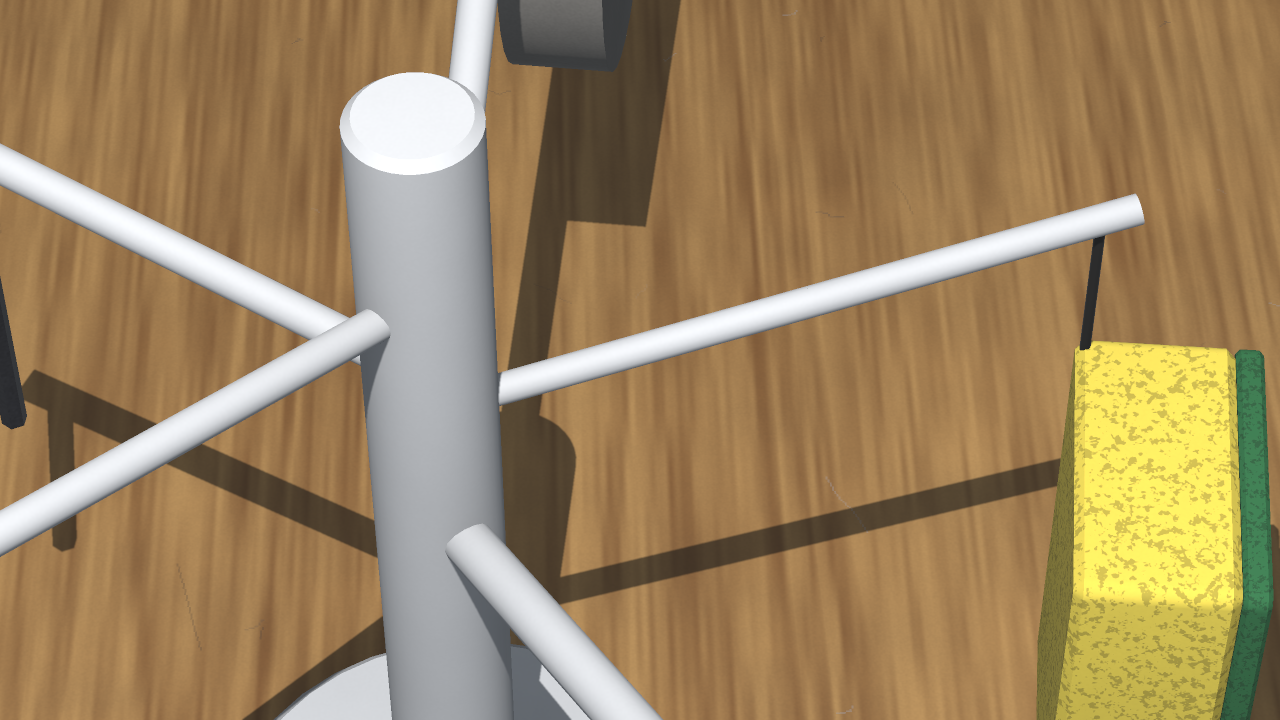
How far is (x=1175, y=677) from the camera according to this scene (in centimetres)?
76.4

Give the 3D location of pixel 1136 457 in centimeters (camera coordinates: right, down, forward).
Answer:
(10.3, 2.0, 76.8)

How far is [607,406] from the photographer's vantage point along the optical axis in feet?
3.19

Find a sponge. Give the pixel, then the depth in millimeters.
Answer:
(1158, 538), 754 millimeters

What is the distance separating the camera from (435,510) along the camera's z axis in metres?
0.76

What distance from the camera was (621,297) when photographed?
1.00 m

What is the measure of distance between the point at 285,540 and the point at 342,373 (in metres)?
0.06

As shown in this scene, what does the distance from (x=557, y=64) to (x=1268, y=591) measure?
22.3 centimetres

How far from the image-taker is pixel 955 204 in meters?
1.02

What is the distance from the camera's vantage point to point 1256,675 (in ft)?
2.50

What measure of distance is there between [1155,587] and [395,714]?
18.0 centimetres

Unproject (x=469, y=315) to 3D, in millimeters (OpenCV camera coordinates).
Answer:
(-33, -9, 721)

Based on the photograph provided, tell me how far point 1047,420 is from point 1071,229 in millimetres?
217

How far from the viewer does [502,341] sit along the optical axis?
98.8cm

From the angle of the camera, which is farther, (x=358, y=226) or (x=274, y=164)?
(x=274, y=164)

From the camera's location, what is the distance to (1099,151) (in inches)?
40.76

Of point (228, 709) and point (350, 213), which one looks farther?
point (228, 709)

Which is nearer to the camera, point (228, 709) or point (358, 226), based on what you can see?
point (358, 226)
